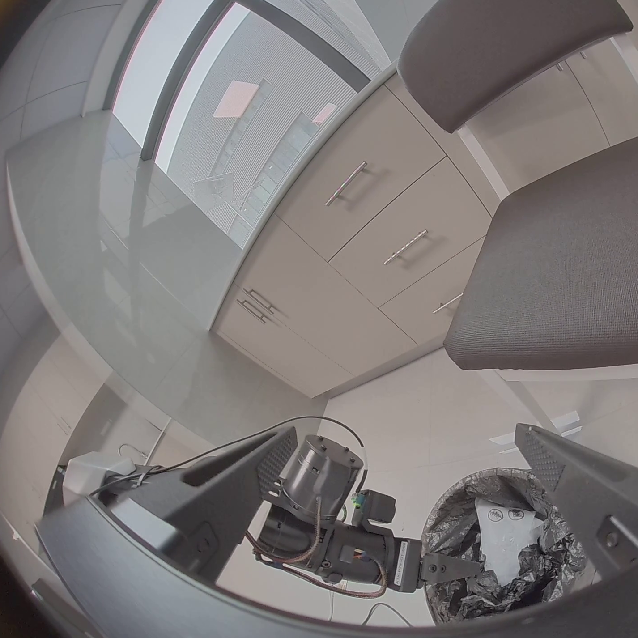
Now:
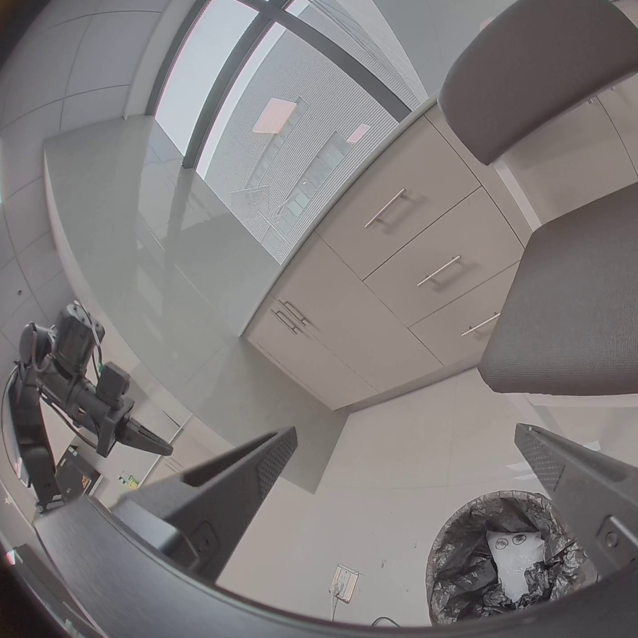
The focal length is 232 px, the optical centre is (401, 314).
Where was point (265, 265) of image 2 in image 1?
[230, 254]
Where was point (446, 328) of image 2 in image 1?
[417, 306]
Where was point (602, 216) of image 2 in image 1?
[573, 180]
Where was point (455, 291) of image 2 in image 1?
[424, 268]
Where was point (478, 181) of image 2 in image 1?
[442, 151]
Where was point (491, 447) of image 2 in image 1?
[469, 424]
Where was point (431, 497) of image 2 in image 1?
[414, 478]
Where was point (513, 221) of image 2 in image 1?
[480, 190]
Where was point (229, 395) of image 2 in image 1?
[203, 392]
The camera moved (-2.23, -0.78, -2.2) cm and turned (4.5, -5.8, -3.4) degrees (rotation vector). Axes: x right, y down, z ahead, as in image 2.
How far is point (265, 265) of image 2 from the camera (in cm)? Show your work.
Same point in image 1: (230, 254)
Lens distortion: too large to triangulate
Depth ≈ 136.0 cm
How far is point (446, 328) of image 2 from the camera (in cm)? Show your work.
Same point in image 1: (417, 306)
Lens distortion: small
Corrected for the turn = (417, 306) rotated by (-4.5, 5.8, 3.4) degrees = (441, 326)
Shift in x = 441 − 446 = -5 px, too small to triangulate
Depth ≈ 76.7 cm
